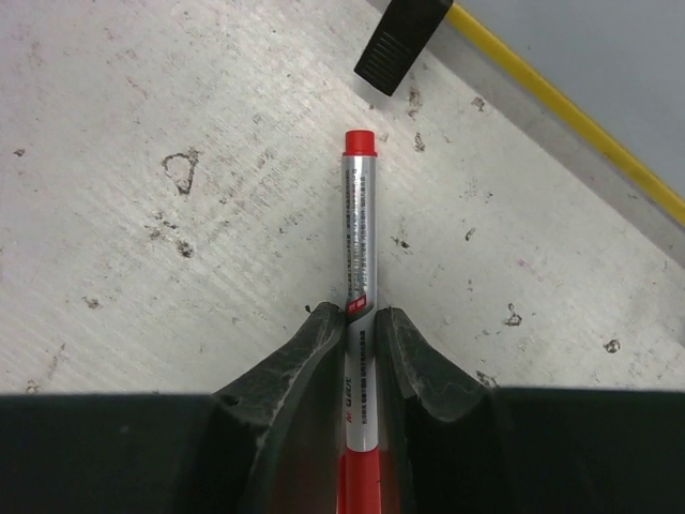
The depth offset of pixel [405, 418] relative to pixel [13, 466] is 3.5 centimetres.
Along the camera's viewing axis, pixel [17, 171] is 14.6 centimetres out.
A string stretched from pixel [297, 280] to pixel [0, 424] would measure 11.9 centimetres.
The camera sees pixel [468, 201] at a depth of 14.7 centimetres.
The distance from the camera to pixel [297, 280] is 15.0 centimetres.
The range from the camera to pixel [430, 214] is 14.8 centimetres.
